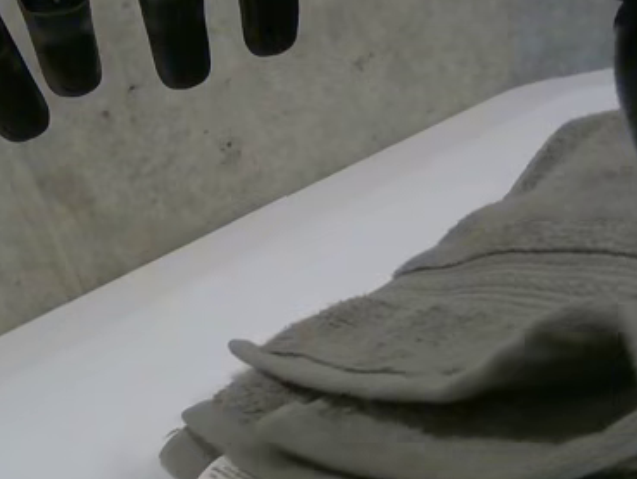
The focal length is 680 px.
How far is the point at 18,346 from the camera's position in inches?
22.21

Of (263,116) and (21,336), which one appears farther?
(263,116)

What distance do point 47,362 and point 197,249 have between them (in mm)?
221

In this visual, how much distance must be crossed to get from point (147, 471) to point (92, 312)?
1.018ft

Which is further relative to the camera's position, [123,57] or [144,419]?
[123,57]

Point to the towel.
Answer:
(511,389)

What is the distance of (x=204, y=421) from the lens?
0.294 meters

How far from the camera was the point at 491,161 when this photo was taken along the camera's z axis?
2.050ft

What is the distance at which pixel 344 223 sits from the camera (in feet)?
1.936

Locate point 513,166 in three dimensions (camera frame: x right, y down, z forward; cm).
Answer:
(16.2, -5.9, 58.0)

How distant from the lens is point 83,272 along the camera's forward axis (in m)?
0.665

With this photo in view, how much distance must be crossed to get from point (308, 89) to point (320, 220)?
0.749 feet

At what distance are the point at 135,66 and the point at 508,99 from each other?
468mm

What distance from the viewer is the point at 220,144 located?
0.739m

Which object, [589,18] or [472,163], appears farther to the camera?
[589,18]

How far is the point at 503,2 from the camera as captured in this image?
3.118 ft

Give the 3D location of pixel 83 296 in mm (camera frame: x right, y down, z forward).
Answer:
(-231, 56, 655)

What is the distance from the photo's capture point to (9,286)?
628 mm
